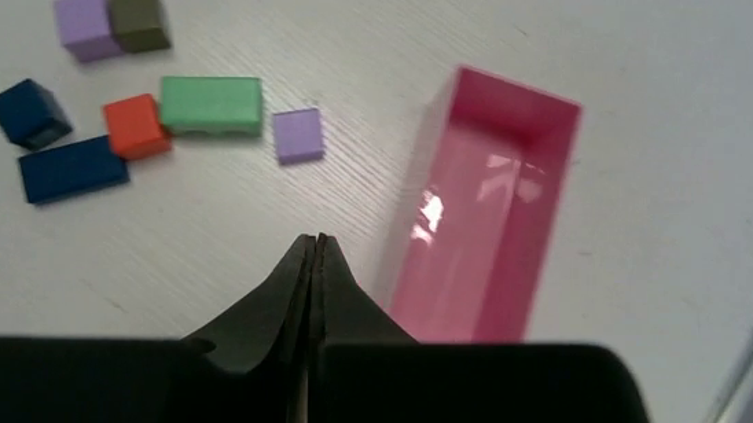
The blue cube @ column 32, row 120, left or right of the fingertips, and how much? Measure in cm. 17.4 centimeters left.
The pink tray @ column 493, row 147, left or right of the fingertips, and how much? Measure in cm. 10.8 centimeters right.
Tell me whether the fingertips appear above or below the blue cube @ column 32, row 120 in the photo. Below.
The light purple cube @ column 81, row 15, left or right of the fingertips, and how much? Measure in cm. 15.1 centimeters left.
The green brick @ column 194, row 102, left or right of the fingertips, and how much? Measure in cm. 8.1 centimeters left.
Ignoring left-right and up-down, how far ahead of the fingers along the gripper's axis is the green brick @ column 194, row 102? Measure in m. About 0.160 meters.
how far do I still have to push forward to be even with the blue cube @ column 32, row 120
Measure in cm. About 14.5 centimeters.
